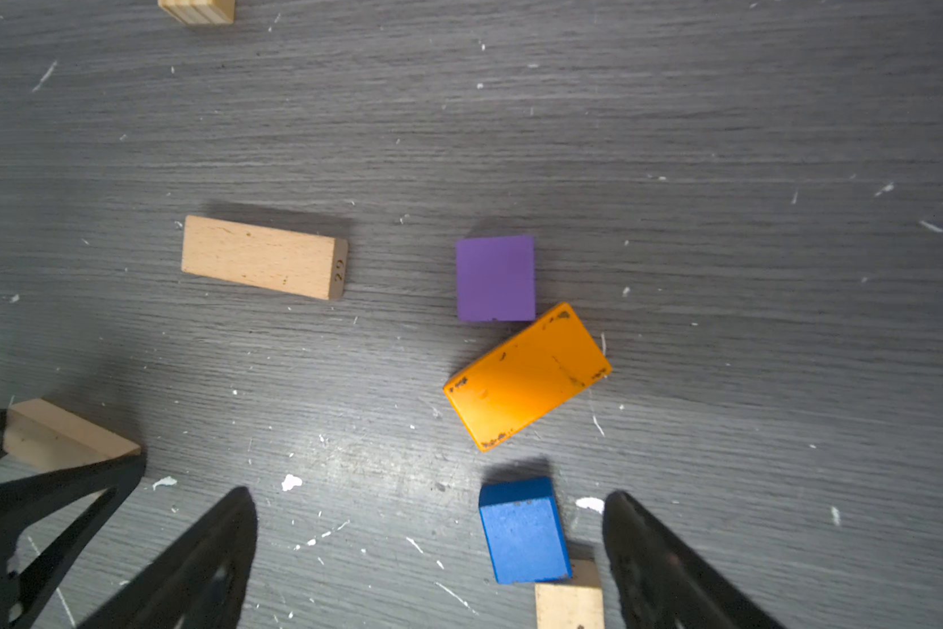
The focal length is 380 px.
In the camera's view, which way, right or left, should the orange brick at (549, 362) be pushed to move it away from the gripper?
right

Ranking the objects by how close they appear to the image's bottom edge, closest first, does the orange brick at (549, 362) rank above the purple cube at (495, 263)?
yes

